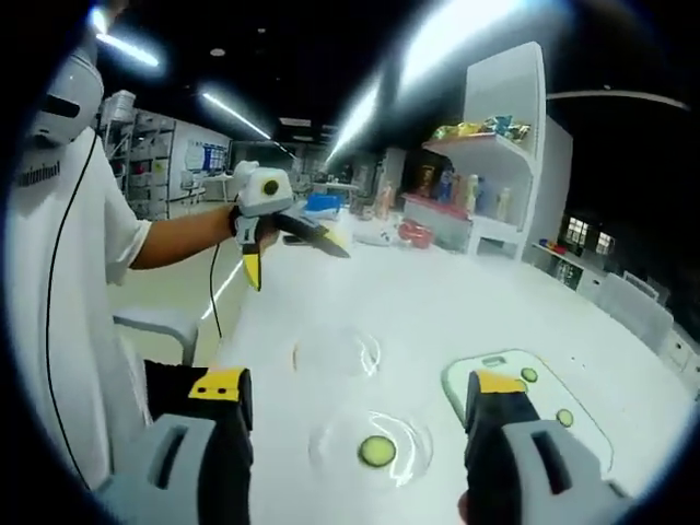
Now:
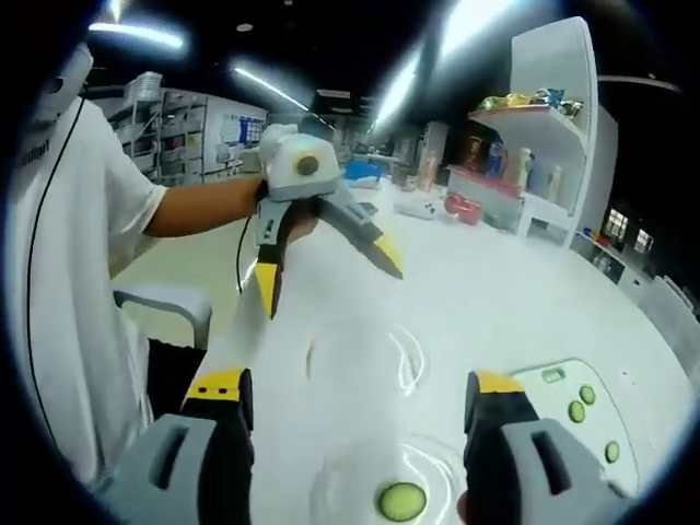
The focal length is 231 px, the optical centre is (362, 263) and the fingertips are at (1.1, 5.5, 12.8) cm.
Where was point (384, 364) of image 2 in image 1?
[352, 355]
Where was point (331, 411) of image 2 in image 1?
[316, 391]
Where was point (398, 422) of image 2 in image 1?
[367, 396]
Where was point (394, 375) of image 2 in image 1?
[359, 363]
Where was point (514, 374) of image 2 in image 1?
[457, 361]
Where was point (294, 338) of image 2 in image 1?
[281, 343]
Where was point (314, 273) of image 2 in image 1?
[289, 290]
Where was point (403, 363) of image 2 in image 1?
[364, 353]
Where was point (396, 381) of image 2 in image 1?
[361, 366]
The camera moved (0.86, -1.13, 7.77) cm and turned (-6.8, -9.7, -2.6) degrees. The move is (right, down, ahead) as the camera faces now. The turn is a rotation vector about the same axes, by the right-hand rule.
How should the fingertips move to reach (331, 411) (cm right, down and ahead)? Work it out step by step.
Same point in image 1: (316, 391)
Lens distortion: too large to triangulate
Depth by eye ~ 15.1 cm
Right of the camera ~ -2.3 cm
Down from the camera ~ 11.5 cm
From the fingertips = (right, down, depth) - fingertips = (-2.3, 11.5, 15.1) - (1.1, 5.5, 12.8) = (-3.4, 6.0, 2.3) cm
Would the fingertips close on that exact spot? no
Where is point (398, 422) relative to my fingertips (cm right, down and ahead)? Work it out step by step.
Same point in image 1: (367, 396)
Lens distortion: too large to triangulate
Depth by eye ~ 14.8 cm
Right of the camera ~ 2.8 cm
Down from the camera ~ 12.5 cm
From the fingertips = (right, down, depth) - fingertips = (2.8, 12.5, 14.8) - (1.1, 5.5, 12.8) = (1.7, 7.0, 2.0) cm
Would the fingertips close on that exact spot? no
